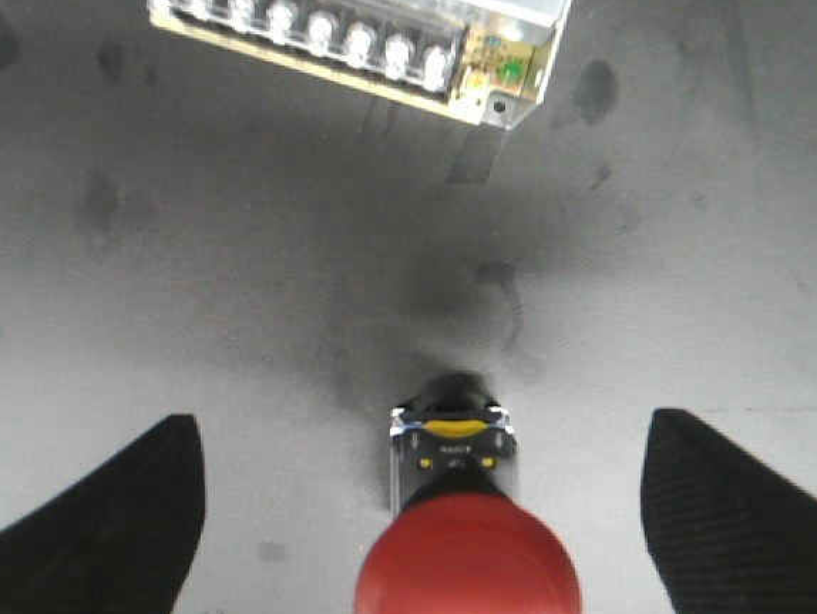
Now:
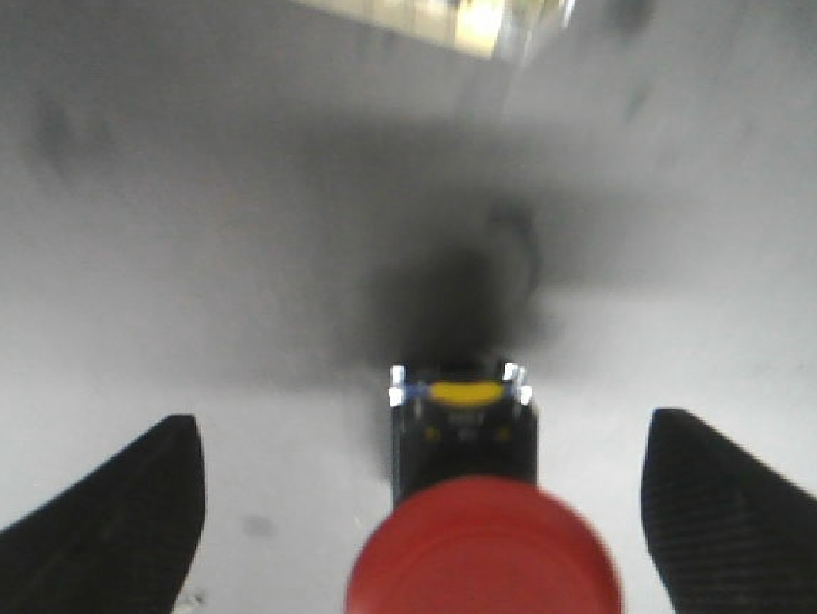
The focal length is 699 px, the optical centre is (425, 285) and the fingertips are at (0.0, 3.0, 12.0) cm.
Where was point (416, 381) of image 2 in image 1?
[413, 420]
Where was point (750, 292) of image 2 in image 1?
[704, 342]
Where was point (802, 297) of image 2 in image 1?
[749, 347]
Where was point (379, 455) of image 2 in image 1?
[381, 488]
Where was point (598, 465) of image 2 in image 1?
[573, 496]
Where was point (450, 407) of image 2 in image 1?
[442, 439]
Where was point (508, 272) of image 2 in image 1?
[494, 322]
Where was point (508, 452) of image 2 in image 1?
[493, 480]
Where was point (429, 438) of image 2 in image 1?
[423, 467]
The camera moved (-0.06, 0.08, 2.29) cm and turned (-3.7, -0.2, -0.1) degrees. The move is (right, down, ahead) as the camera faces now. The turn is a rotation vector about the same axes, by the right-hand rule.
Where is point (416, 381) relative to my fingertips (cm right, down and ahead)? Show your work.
Same point in image 1: (413, 420)
Lens distortion: small
Corrected for the turn = (413, 420) rotated by (3.7, 0.2, 0.1) degrees = (415, 374)
Parallax in y = 374 - 381 = -7 px, too small to triangulate
Depth by eye ≈ 14.5 cm
Right of the camera = (x - centre x) * depth / focal length = (416 - 425) * 14.5 / 699 = -0.2 cm
Down from the camera = (y - centre y) * depth / focal length = (381 - 285) * 14.5 / 699 = 2.0 cm
From the fingertips = (right, down, depth) - fingertips = (-0.2, 2.0, 14.5) - (0.0, 3.0, 12.0) = (-0.2, -1.0, 2.5) cm
Between the fingers? no
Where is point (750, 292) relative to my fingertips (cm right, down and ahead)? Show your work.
Same point in image 1: (704, 342)
Lens distortion: small
Corrected for the turn = (704, 342) rotated by (3.7, 0.2, 0.1) degrees = (706, 297)
Parallax in x = 706 - 750 = -44 px
Pixels from centre = 706 - 425 = 281 px
Depth = (focal length * move right - pixels from centre * move ahead) / parallax = (699 * (-0.06) - 281 * 2.29) / (-44) = (-41.94 - 643.49) / (-44) = -685.43 / (-44) = 15.6 cm
Right of the camera = (x - centre x) * depth / focal length = (750 - 425) * 15.6 / 699 = 7.3 cm
Down from the camera = (y - centre y) * depth / focal length = (292 - 285) * 15.6 / 699 = 0.2 cm
From the fingertips = (right, down, depth) - fingertips = (7.3, 0.2, 15.6) - (0.0, 3.0, 12.0) = (7.3, -2.8, 3.6) cm
Between the fingers? no
